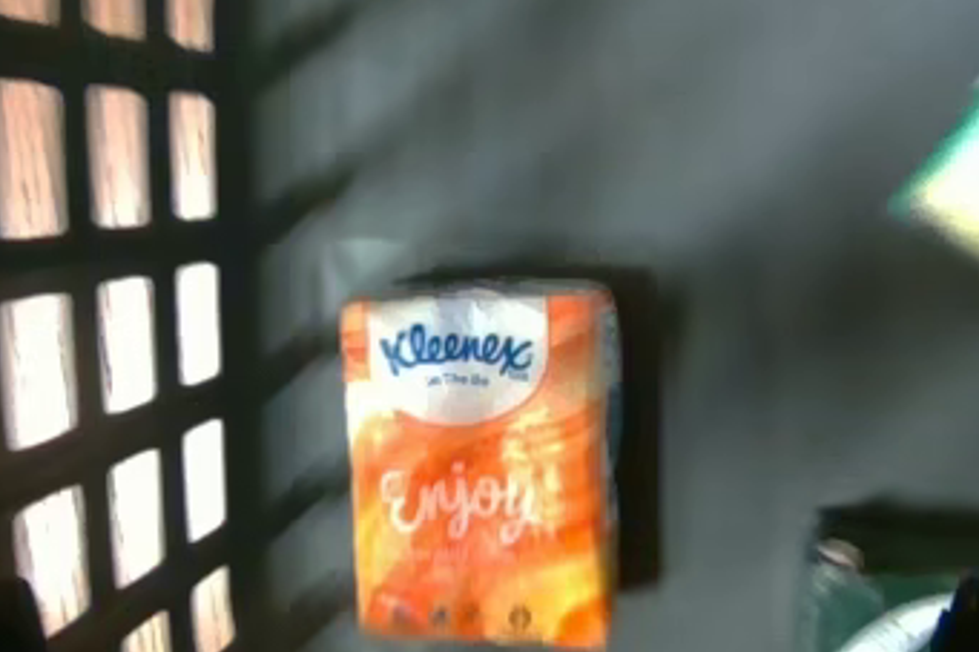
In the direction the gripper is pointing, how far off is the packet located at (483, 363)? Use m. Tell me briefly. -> Still 0.088 m.
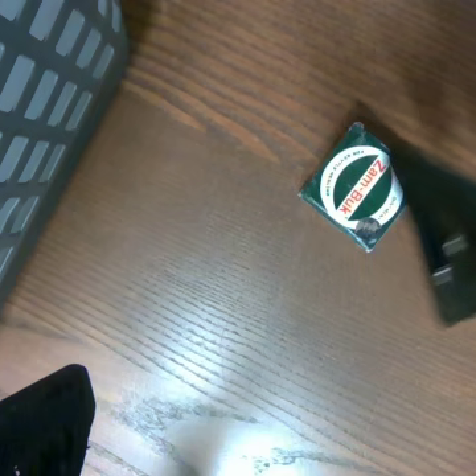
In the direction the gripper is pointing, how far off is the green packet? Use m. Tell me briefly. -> Still 0.203 m.
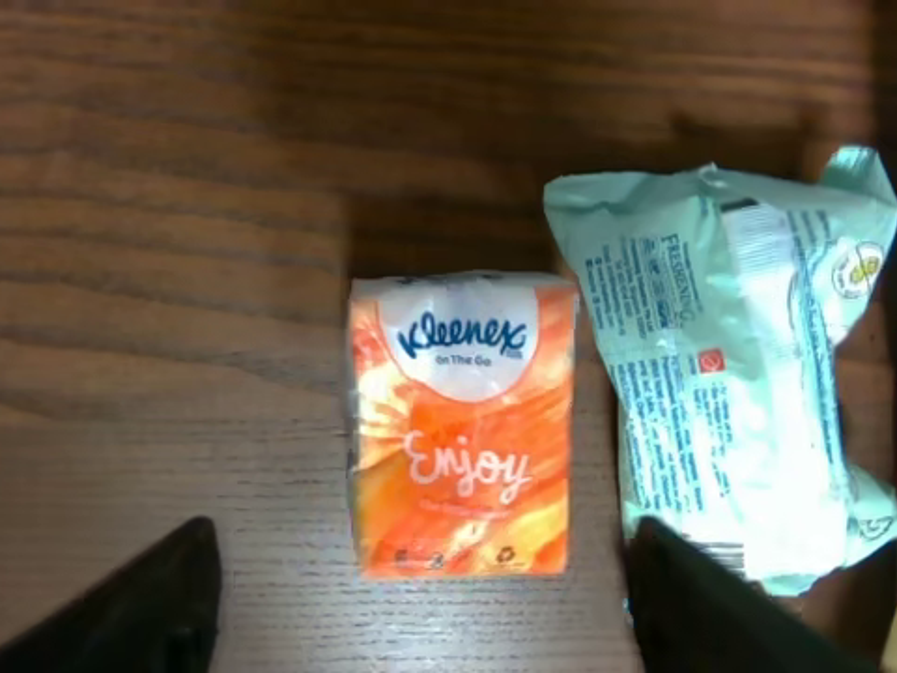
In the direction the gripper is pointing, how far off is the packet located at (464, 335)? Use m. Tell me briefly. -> Still 0.051 m.
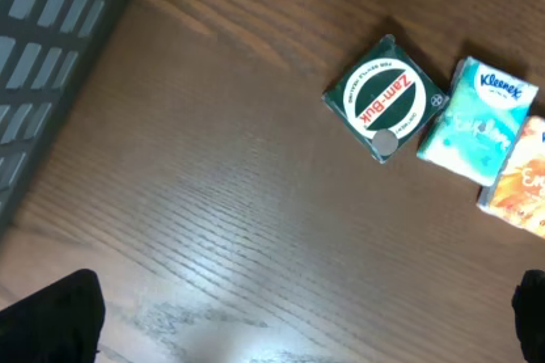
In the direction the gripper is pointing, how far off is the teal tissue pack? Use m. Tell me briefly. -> Still 0.183 m.
